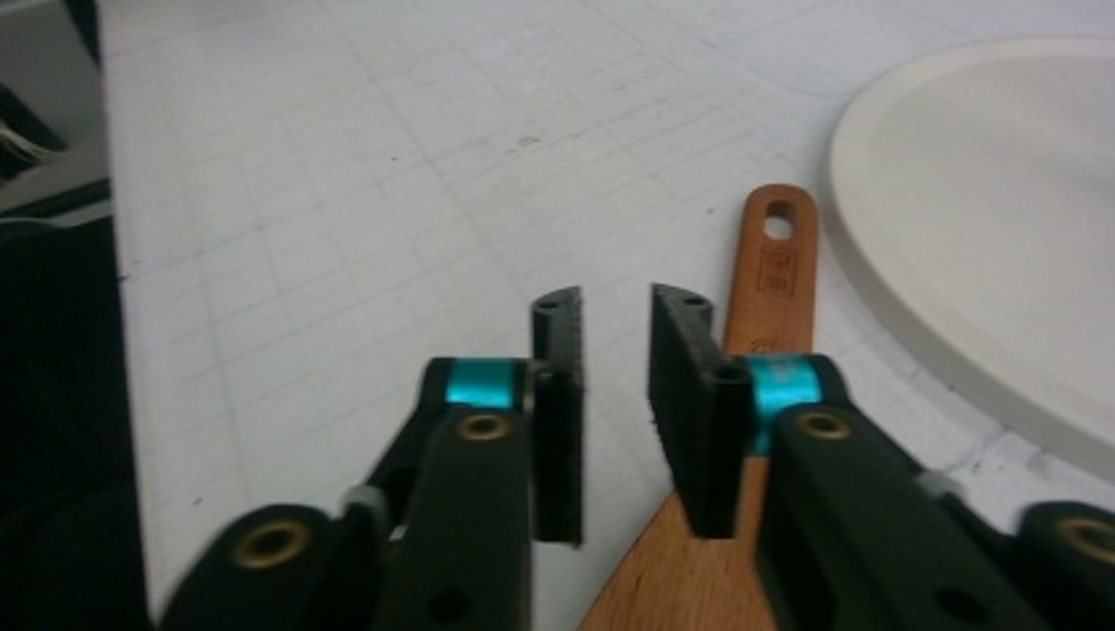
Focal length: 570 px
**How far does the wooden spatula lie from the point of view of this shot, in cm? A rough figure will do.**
12 cm

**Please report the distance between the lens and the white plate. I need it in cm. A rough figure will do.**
19 cm

